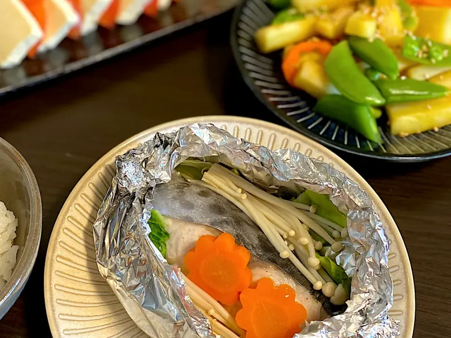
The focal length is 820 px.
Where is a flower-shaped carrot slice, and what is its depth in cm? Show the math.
Location: (219, 267)
Edge pixels: (198, 238), (238, 299)
Apparent size = √((238 - 198)² + (299 - 238)²) = 73 px
Actual size ≈ 3.7 cm
Distance = focal length × actual size / apparent size = 820 × 3.7 / 73 = 41.6 cm
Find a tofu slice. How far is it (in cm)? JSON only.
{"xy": [0, 21], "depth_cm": 53.3}
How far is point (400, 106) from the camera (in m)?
0.500
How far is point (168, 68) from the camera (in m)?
0.548
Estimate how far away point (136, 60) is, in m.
0.553
